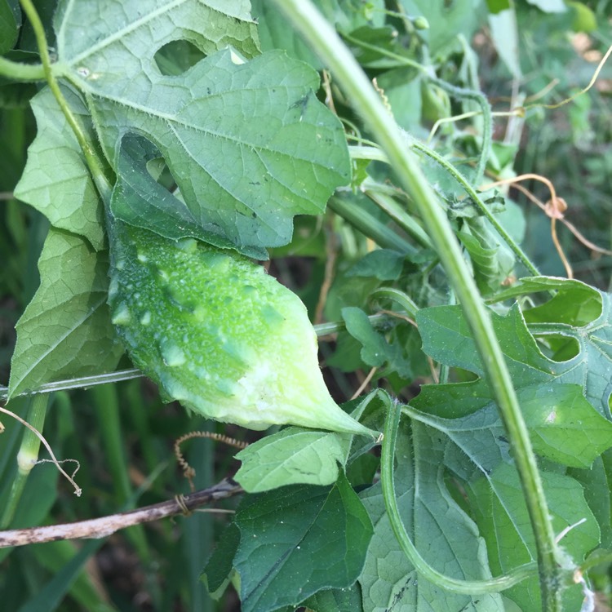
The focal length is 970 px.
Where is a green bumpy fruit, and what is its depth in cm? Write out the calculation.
Position in the image: (219, 332)
Endpoints: (108, 232), (373, 435)
Size in pixels = sqrt((373 - 108)^2 + (435 - 232)^2) = 334 px
True size ≈ 6.8 cm
Depth = focal length * true size / size in pixels = 970 * 6.8 / 334 = 19.7 cm
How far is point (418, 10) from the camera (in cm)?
29.9
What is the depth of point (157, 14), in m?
0.21
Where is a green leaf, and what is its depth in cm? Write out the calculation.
Position in the image: (66, 317)
Endpoints: (51, 379), (82, 239)
Size in pixels = sqrt((82 - 51)^2 + (379 - 239)^2) = 143 px
True size ≈ 3.2 cm
Depth = focal length * true size / size in pixels = 970 * 3.2 / 143 = 21.7 cm
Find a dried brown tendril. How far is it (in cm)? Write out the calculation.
Position in the image: (205, 435)
Endpoints: (178, 463), (228, 436)
Size in pixels = sqrt((228 - 178)^2 + (463 - 436)^2) = 57 px
True size ≈ 1.5 cm
Depth = focal length * true size / size in pixels = 970 * 1.5 / 57 = 25.5 cm
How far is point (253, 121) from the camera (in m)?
0.20
